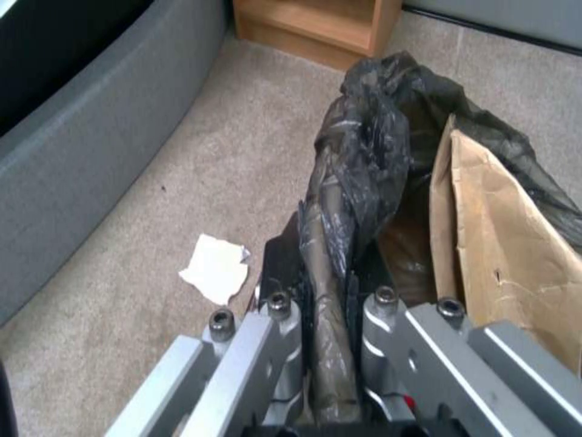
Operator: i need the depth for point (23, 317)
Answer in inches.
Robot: 20.4
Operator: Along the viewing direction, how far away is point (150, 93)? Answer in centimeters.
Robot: 60.7
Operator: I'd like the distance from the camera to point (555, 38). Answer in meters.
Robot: 0.762
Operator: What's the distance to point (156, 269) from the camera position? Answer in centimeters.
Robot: 54.8
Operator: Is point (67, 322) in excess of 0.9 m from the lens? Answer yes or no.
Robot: No.
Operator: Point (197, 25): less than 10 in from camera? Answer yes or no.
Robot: No.
